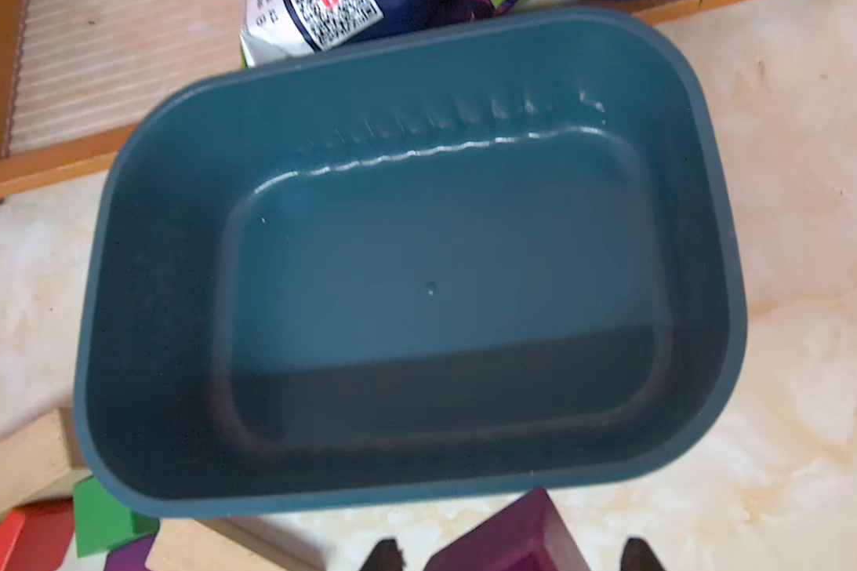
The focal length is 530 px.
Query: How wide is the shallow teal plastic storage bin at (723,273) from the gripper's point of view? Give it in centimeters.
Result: 16.5 centimeters or so.
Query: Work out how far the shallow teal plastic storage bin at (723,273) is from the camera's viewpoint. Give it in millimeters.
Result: Maybe 171 millimeters.
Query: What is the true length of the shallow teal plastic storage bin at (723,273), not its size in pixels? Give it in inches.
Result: I make the shallow teal plastic storage bin at (723,273) about 9.7 inches.
